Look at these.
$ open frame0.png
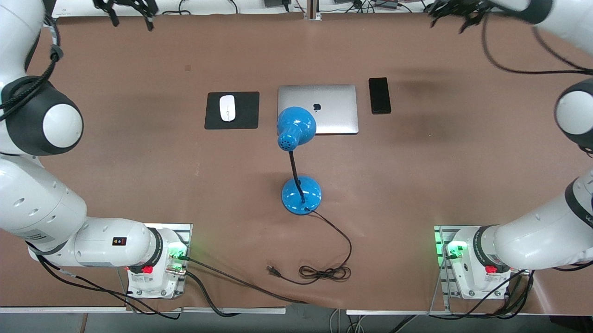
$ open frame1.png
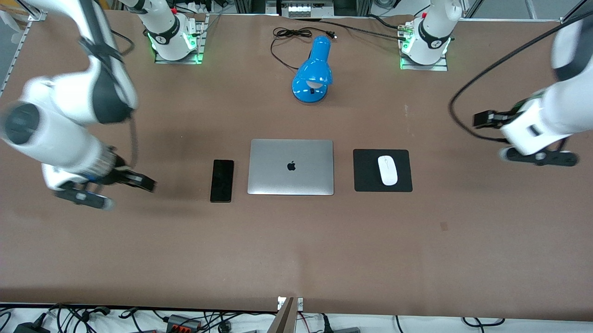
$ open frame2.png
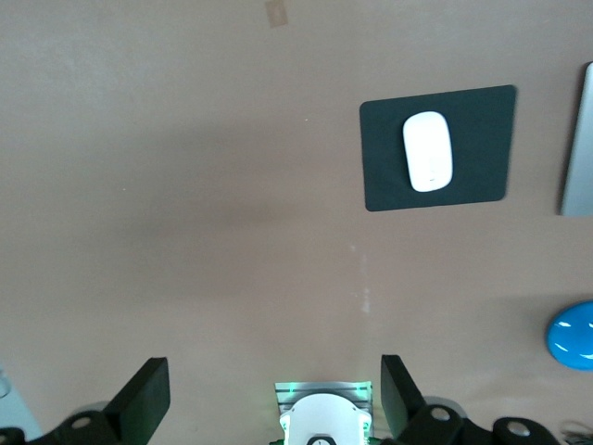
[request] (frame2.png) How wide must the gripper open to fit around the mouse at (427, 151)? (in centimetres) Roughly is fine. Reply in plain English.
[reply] The mouse at (427, 151) is roughly 6 cm across.
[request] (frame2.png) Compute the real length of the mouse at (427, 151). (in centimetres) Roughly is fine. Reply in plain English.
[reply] The length of the mouse at (427, 151) is about 11 cm.
